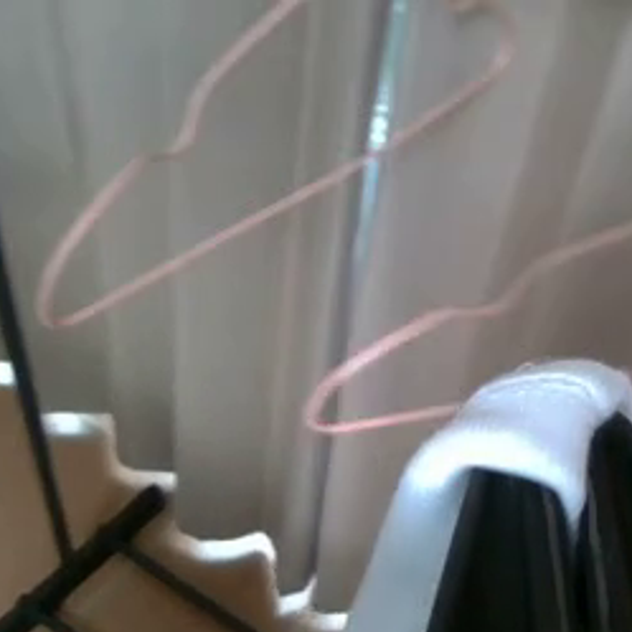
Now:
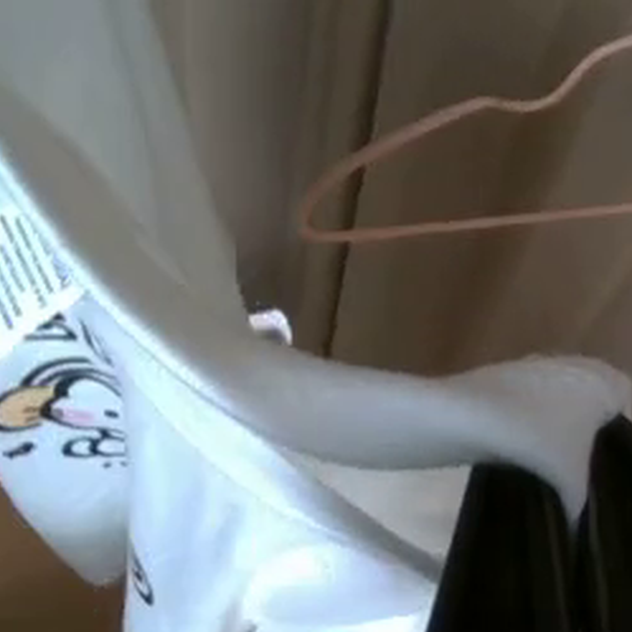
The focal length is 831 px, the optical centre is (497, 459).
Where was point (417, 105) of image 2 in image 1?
[389, 320]
